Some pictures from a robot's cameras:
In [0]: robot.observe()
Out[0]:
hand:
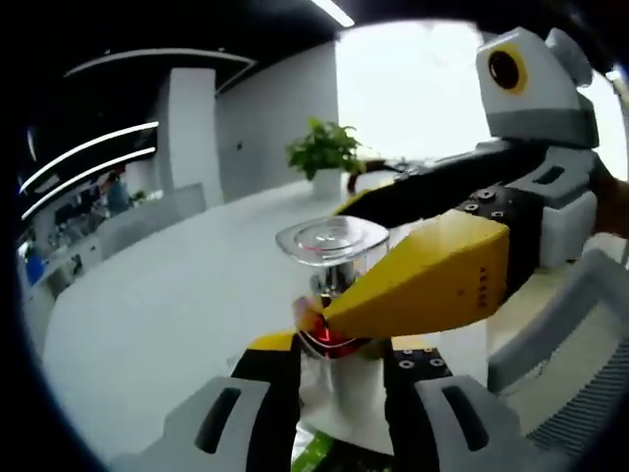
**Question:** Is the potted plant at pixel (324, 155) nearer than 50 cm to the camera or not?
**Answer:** no

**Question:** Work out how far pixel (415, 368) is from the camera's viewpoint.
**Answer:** around 6.6 cm

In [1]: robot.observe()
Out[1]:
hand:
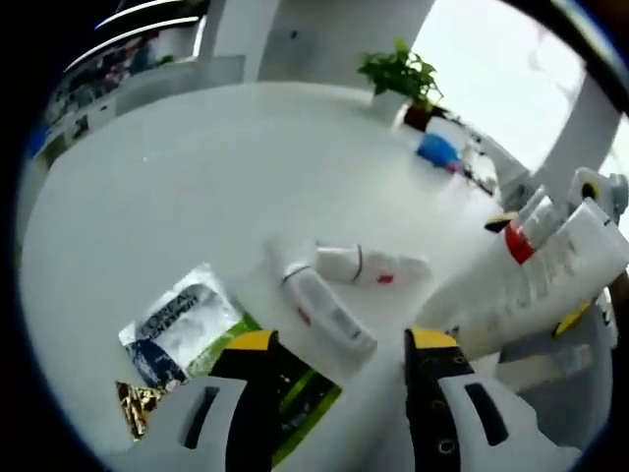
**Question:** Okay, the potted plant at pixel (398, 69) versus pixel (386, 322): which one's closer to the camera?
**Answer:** pixel (386, 322)

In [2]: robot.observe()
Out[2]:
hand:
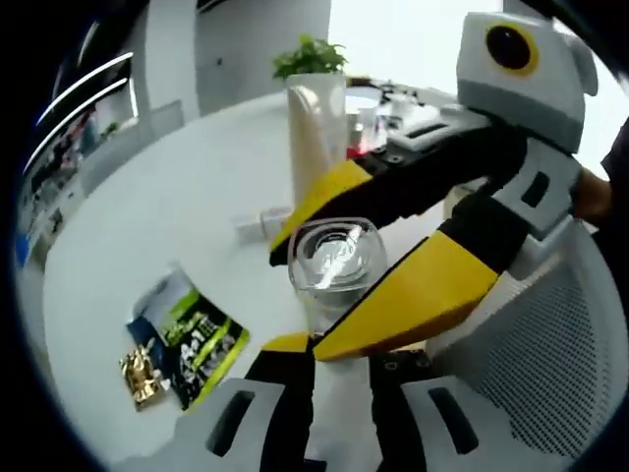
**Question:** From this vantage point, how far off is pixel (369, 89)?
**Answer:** around 50.3 cm

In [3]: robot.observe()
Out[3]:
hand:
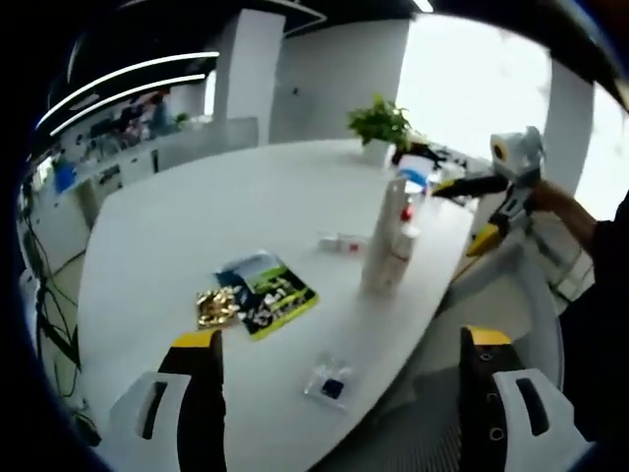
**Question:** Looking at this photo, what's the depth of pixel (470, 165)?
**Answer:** around 130.2 cm

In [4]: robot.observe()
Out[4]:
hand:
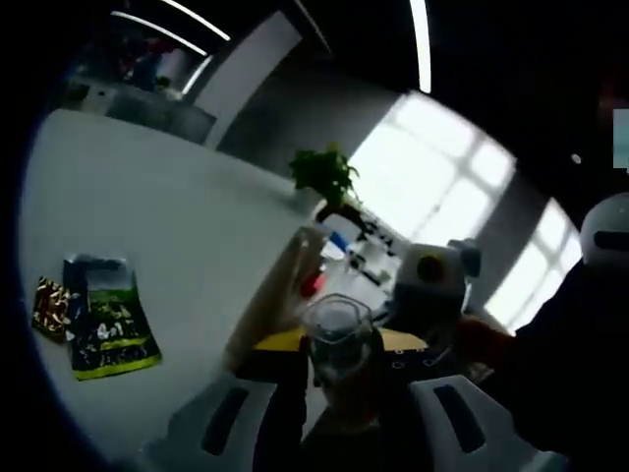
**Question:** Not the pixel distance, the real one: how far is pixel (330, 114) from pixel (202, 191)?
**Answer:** around 246.0 cm

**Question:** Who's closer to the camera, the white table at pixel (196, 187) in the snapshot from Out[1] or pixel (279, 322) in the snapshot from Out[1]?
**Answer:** pixel (279, 322) in the snapshot from Out[1]

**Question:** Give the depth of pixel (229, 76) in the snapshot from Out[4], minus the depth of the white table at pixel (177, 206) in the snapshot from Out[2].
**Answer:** 134.9 cm

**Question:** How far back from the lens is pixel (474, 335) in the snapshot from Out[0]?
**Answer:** around 19.1 cm

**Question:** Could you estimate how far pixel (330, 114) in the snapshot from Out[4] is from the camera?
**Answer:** around 238.2 cm

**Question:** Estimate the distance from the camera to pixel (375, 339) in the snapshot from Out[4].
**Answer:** around 9.7 cm

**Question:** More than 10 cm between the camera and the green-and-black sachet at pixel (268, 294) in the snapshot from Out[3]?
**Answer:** yes

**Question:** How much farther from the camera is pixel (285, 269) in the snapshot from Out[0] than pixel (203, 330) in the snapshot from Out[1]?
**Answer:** 24.9 cm

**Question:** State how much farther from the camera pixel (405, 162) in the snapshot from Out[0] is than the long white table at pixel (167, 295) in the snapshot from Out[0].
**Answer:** around 106.5 cm

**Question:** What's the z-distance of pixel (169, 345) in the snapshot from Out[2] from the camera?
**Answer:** around 14.5 cm

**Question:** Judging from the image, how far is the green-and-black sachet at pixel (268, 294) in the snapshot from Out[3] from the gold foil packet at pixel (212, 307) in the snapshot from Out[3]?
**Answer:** around 8.9 cm

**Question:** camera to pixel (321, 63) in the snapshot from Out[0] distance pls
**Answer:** around 177.4 cm

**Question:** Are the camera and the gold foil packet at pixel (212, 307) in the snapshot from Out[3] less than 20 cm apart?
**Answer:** no

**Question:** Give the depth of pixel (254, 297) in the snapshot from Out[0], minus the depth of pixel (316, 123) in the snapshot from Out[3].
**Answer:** -238.2 cm

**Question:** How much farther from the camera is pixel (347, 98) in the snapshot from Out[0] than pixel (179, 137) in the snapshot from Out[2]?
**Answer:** 127.2 cm

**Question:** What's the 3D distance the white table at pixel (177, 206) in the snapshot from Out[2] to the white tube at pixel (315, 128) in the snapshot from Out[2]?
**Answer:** around 34.6 cm

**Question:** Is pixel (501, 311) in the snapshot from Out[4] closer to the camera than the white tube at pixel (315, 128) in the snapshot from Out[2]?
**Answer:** no

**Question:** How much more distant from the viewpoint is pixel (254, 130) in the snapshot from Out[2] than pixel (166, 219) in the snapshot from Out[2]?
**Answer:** around 28.4 cm

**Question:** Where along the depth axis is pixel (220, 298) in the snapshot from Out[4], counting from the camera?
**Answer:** around 26.2 cm

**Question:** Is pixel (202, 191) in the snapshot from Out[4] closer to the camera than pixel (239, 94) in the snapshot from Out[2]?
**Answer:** yes

